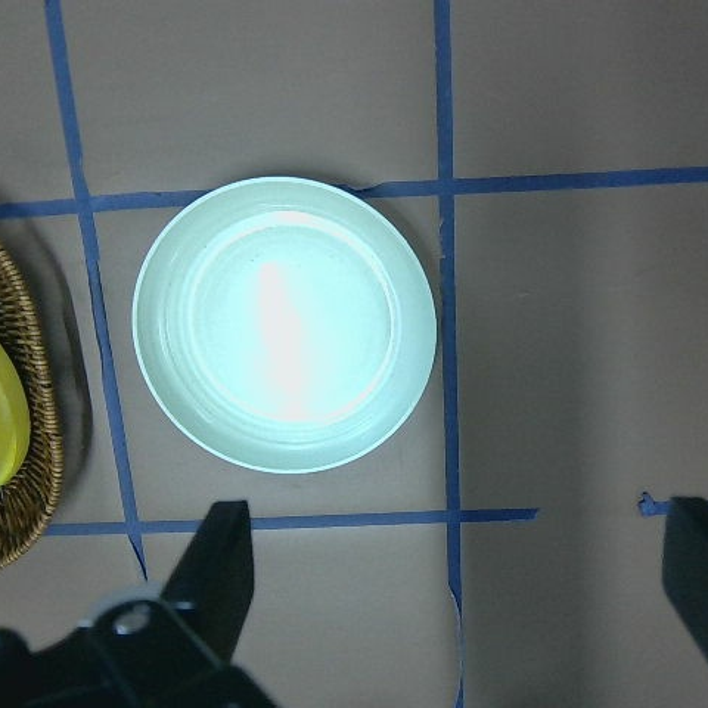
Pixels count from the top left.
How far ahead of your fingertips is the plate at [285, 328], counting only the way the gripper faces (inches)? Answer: 12.2 inches
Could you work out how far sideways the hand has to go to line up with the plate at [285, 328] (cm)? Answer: Left by 10.0 centimeters
